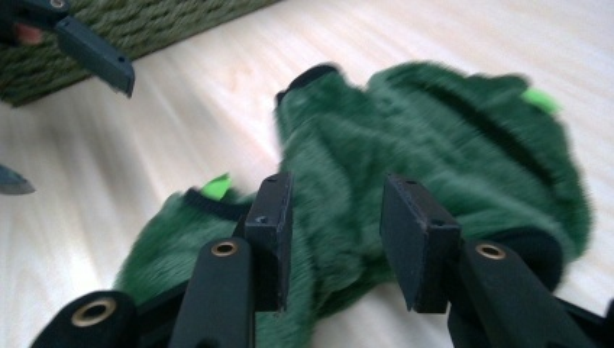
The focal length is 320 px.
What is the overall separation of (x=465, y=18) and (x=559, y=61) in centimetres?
8.5

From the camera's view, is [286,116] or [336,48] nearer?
[286,116]

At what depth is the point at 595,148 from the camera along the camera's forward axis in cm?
19.6

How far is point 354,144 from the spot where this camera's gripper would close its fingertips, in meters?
0.050

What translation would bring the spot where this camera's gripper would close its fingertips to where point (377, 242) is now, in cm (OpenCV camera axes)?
(2.2, 2.3, 2.4)

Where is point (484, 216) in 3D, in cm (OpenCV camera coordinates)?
(6.5, 1.6, 11.5)

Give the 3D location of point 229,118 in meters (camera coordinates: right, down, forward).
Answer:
(-0.057, -0.041, 0.235)

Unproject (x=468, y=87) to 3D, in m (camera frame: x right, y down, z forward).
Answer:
(0.093, -0.049, 0.180)

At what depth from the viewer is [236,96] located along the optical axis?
0.247 m

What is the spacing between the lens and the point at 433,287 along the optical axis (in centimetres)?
7.4

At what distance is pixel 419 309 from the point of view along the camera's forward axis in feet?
0.249

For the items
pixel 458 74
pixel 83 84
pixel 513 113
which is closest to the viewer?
pixel 513 113

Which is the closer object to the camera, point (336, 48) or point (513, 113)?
point (513, 113)

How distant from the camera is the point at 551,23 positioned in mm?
266

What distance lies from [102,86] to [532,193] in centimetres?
32.4

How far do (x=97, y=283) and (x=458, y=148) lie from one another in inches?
8.86

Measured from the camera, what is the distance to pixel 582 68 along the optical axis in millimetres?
235

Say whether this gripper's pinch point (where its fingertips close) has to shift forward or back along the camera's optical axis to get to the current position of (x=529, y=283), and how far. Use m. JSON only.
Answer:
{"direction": "back", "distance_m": 0.056}

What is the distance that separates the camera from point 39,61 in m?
0.245

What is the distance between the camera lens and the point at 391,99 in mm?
192

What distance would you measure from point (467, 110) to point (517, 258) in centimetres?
14.5

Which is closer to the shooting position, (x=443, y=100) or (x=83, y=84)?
(x=443, y=100)

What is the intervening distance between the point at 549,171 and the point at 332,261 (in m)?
0.120

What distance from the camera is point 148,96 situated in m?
0.256

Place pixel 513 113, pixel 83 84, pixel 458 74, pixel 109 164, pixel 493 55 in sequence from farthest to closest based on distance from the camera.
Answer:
pixel 83 84, pixel 493 55, pixel 109 164, pixel 458 74, pixel 513 113

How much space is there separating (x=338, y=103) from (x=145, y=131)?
0.488ft

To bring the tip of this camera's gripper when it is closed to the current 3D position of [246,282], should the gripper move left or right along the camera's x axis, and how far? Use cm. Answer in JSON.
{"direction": "left", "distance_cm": 2.0}
